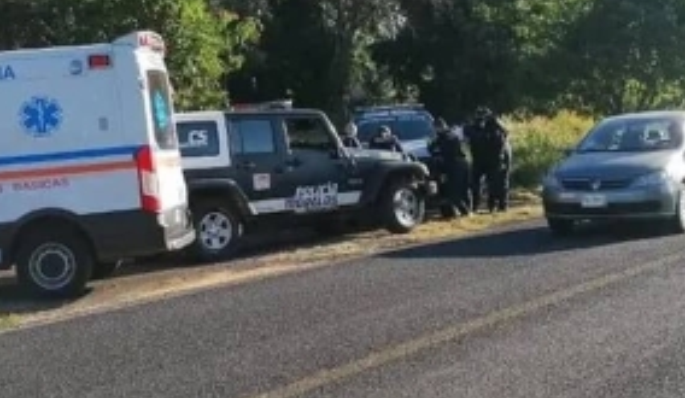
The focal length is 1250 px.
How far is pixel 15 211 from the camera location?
1261cm

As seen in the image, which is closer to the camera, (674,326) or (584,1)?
(674,326)

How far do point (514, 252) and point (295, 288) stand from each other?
3.33 metres

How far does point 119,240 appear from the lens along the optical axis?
41.3 feet

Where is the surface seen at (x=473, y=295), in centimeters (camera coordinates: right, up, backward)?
(117, -86, -1117)

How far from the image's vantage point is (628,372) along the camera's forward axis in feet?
25.8

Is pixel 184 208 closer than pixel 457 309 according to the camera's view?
No

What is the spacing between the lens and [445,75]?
132 feet

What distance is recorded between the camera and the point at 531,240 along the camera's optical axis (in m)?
15.8

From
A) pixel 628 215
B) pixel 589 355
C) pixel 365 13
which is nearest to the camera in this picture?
pixel 589 355

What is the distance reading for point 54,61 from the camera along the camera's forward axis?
12625mm

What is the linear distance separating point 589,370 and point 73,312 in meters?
5.53

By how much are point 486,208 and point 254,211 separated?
5619 mm

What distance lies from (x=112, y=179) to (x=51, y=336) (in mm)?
2573

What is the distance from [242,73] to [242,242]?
19781 mm

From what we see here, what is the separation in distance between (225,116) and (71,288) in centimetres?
408

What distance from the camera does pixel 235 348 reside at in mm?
9206

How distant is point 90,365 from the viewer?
8.89m

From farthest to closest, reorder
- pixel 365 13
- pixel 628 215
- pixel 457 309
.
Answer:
pixel 365 13 → pixel 628 215 → pixel 457 309

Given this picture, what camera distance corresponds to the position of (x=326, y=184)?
16669 mm

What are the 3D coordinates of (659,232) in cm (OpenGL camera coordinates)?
(411, -44, -1609)

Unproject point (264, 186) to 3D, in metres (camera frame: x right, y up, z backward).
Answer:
(-1.00, 0.16, -16.23)

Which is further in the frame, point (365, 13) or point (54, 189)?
point (365, 13)
